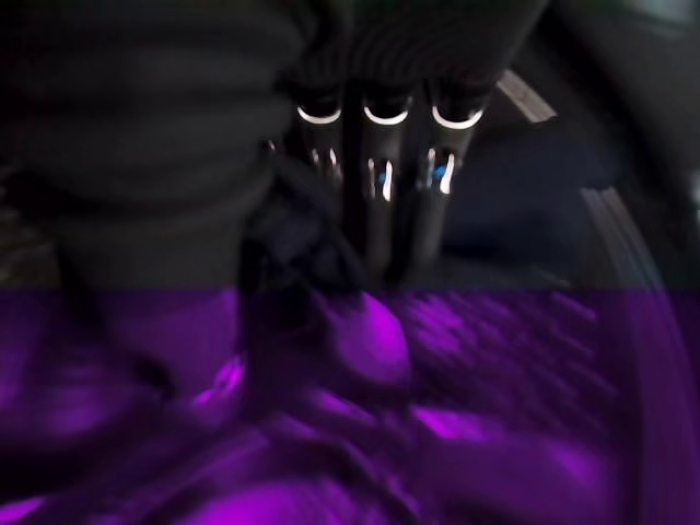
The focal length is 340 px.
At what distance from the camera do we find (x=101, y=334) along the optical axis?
78 mm

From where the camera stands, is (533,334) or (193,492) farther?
(533,334)

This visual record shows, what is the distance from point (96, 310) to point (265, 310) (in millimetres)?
40

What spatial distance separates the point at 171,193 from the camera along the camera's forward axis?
56 millimetres

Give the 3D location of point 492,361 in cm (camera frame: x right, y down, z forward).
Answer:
(4.7, 2.5, 10.4)

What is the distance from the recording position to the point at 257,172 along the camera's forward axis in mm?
63

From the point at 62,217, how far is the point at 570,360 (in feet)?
0.446

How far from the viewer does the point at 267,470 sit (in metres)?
0.078

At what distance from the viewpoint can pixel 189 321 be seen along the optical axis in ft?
0.247

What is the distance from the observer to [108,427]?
8.2 centimetres

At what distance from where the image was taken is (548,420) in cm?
9.6

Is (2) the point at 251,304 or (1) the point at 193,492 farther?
(2) the point at 251,304

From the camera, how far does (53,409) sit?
82 millimetres

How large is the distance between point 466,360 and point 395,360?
2.2cm

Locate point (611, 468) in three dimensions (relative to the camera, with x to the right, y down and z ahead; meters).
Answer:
(0.073, 0.050, 0.091)

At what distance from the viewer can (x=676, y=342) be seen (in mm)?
112

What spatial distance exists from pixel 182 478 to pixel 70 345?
46 mm

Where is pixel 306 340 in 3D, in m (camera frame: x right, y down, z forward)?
(-0.007, 0.017, 0.095)

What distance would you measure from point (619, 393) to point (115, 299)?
0.139 meters

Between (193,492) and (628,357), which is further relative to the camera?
(628,357)

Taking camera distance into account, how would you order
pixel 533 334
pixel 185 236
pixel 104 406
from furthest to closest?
pixel 533 334, pixel 104 406, pixel 185 236

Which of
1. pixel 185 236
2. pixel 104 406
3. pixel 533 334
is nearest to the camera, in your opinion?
pixel 185 236
